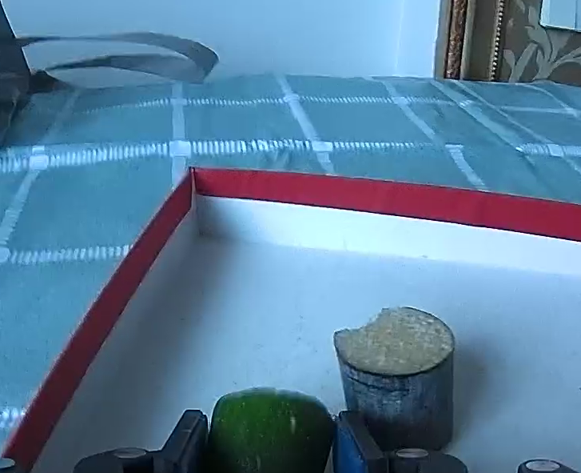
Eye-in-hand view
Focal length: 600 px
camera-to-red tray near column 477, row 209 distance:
26.5 cm.
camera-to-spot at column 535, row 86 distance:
57.9 cm.
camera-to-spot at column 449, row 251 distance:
26.9 cm.
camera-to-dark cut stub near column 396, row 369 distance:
16.1 cm.
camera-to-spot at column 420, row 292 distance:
24.9 cm.
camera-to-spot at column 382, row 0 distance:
63.4 cm.
